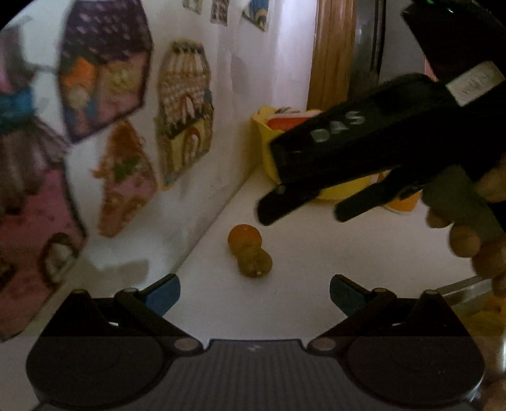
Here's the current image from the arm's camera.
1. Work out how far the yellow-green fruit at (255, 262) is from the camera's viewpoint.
Approximately 19.1 centimeters.
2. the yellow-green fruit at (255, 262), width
Approximately 3.0 centimeters.
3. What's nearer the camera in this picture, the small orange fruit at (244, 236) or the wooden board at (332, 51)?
The small orange fruit.
